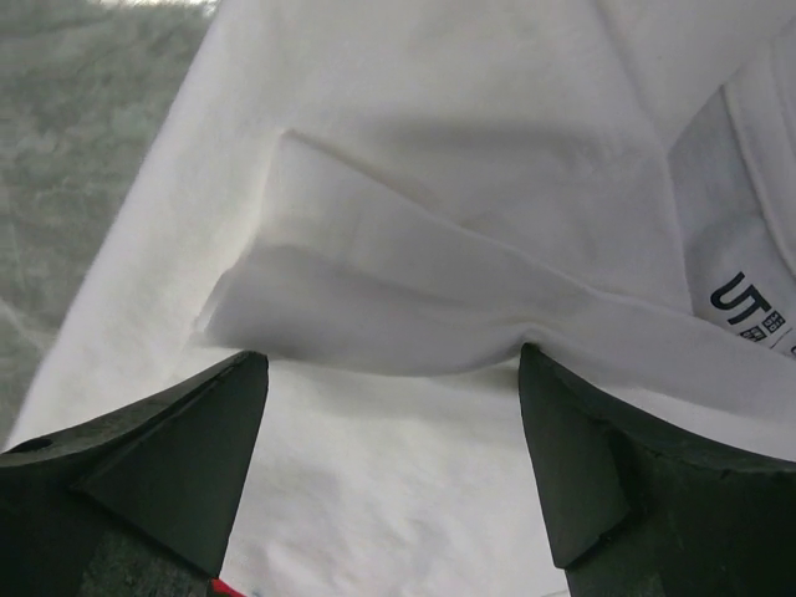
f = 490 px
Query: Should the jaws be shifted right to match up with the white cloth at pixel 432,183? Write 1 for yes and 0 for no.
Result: 1
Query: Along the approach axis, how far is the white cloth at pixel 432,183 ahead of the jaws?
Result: 18 millimeters.
